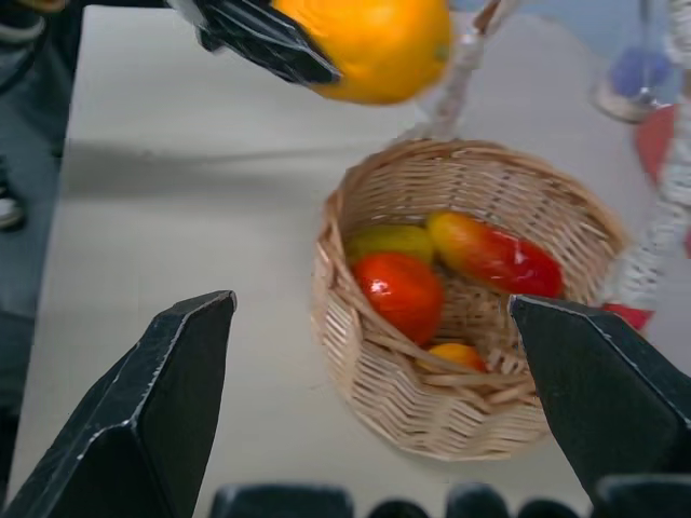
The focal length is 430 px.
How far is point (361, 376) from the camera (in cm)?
22.9
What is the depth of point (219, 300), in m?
0.09
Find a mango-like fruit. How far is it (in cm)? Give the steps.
Position in the image: (476, 248)
Edge pixels: (427, 229), (561, 286)
Size in pixels = sqrt((561 - 427)**2 + (286 - 229)**2) = 146 px
Real size ~ 10.4 cm
Depth = focal length * real size / size in pixels = 430 * 10.4 / 146 = 30.6 cm
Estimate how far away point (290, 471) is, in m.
0.24
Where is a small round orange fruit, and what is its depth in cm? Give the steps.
Position in the image: (400, 285)
Edge pixels: (364, 257), (439, 319)
Size in pixels = sqrt((439 - 364)**2 + (319 - 257)**2) = 97 px
Real size ~ 6.0 cm
Depth = focal length * real size / size in pixels = 430 * 6.0 / 97 = 26.6 cm
